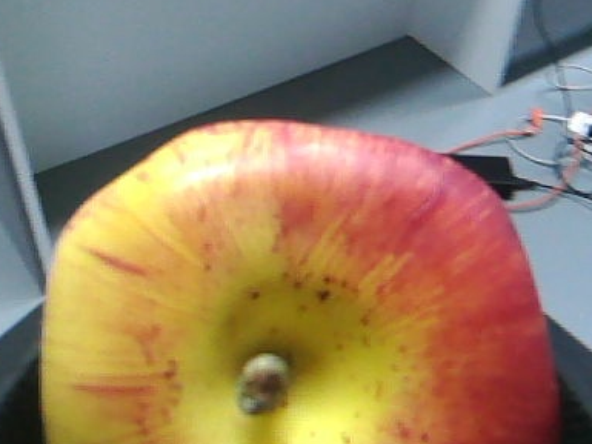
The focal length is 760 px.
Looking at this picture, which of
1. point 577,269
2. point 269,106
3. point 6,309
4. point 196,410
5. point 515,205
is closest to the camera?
point 196,410

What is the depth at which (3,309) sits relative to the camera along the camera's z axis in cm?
135.9

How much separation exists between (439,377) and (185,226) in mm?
35

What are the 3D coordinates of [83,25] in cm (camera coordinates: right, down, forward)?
(-40.4, -37.5, 142.3)

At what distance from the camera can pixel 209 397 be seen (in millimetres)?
92

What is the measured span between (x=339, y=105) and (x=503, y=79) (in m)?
0.424

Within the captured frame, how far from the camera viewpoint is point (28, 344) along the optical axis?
98 millimetres

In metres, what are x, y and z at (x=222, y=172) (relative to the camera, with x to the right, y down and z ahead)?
(-0.009, -0.006, 0.095)

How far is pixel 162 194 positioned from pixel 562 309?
142.2 centimetres

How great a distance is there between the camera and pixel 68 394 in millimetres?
90

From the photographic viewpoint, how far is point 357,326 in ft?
0.310

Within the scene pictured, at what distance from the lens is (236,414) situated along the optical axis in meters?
0.093

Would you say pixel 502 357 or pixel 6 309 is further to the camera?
pixel 6 309

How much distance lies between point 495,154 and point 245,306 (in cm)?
168.9

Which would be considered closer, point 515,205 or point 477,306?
point 477,306

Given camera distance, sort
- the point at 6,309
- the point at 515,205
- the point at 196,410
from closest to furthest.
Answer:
the point at 196,410, the point at 6,309, the point at 515,205

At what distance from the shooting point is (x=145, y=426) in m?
0.089

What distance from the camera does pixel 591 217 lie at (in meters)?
1.596

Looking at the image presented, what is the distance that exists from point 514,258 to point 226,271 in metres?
0.036

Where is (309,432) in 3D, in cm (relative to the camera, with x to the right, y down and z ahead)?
(0.2, 2.5, 9.4)

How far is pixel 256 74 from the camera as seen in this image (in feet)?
5.852

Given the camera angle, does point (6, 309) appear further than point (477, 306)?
Yes

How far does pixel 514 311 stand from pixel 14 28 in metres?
1.406
